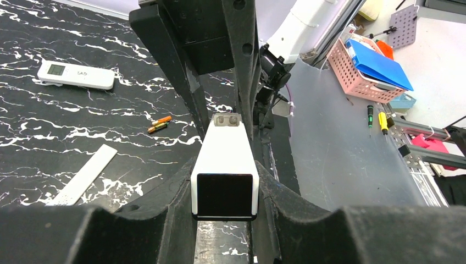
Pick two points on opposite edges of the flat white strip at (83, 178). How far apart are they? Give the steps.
True size ≈ 3.1 cm
Edges: (76, 172), (90, 185)
Apparent size = sqrt((90 - 76)^2 + (185 - 172)^2) = 19 px
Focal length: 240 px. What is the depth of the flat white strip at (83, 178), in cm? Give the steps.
Depth = focal length * true size / apparent size = 240 * 3.1 / 19 = 39.2 cm
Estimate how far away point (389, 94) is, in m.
0.80
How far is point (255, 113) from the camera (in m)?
0.59
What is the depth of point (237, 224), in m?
0.42
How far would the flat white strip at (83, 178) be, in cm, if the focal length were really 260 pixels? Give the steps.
Depth = focal length * true size / apparent size = 260 * 3.1 / 19 = 42.4 cm
